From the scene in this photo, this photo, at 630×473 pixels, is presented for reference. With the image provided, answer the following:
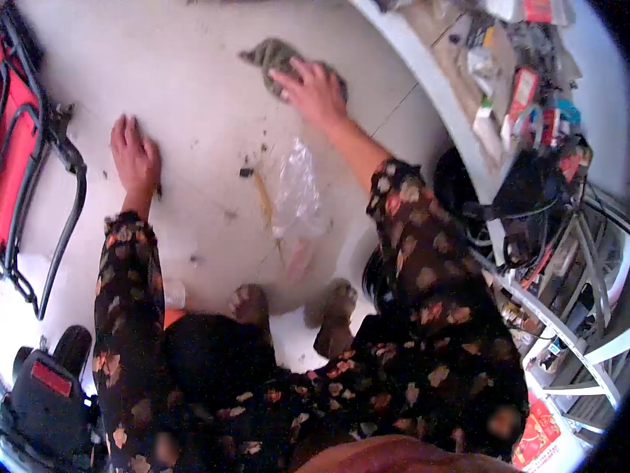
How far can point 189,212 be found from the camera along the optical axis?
1.517 ft

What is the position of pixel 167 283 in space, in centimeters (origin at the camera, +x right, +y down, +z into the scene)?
(-35.4, 11.9, 50.4)

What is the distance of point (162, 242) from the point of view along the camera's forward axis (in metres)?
0.468

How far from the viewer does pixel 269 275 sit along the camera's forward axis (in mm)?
593

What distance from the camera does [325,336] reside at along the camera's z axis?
2.329 ft

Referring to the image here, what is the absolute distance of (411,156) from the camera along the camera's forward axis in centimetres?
51.4

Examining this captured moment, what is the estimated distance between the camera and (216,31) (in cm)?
34.9

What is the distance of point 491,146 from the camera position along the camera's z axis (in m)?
0.264

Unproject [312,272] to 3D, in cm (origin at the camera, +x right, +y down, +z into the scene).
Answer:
(-0.6, 9.6, 64.3)

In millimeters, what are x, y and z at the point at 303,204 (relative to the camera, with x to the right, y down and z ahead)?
(-25, -68, 525)

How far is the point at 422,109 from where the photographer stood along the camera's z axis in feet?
1.517

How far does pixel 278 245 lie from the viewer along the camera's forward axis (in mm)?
560
